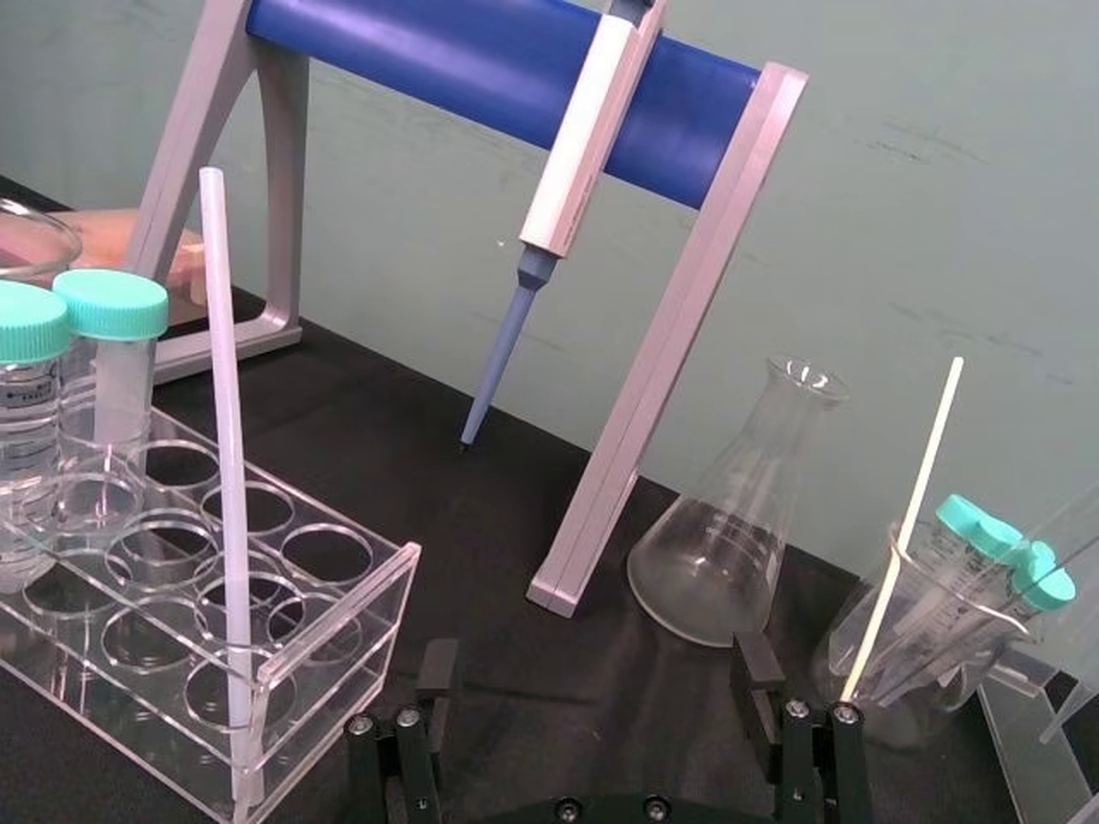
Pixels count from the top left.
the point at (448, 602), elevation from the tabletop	0.0 centimetres
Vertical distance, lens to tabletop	23.4 centimetres
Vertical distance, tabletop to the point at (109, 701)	1.6 centimetres
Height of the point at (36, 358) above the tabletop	11.5 centimetres
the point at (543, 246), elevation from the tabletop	16.7 centimetres
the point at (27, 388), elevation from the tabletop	10.4 centimetres
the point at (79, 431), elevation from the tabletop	7.7 centimetres
